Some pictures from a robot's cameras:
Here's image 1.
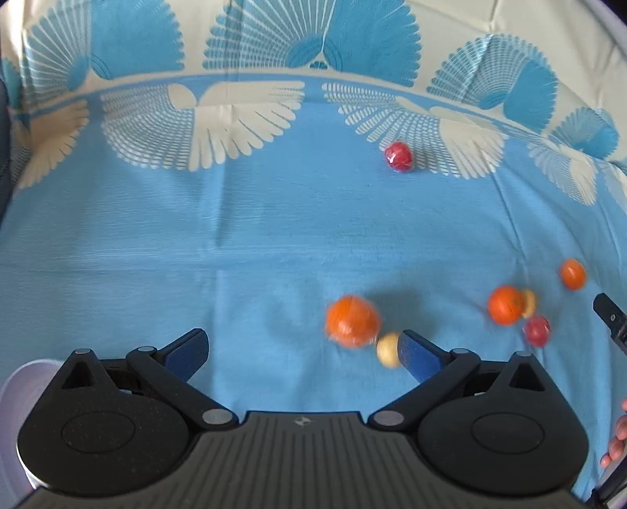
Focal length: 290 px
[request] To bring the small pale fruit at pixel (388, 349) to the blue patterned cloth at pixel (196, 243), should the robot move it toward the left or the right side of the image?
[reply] left
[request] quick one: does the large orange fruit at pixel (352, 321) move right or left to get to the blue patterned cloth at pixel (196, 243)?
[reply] left
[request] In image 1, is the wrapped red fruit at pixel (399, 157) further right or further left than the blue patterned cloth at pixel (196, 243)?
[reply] right
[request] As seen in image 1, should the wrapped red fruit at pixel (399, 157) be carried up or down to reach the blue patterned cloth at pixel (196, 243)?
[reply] down
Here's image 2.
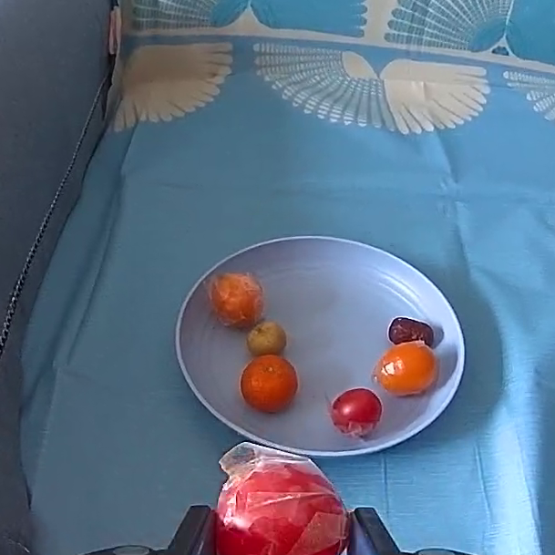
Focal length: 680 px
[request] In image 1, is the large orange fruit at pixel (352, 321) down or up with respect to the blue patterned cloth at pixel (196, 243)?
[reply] down
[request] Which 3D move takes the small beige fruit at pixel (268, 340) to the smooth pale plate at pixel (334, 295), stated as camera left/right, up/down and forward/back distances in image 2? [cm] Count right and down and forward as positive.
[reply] 4.8, -3.5, 4.9
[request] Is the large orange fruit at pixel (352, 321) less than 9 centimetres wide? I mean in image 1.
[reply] Yes.
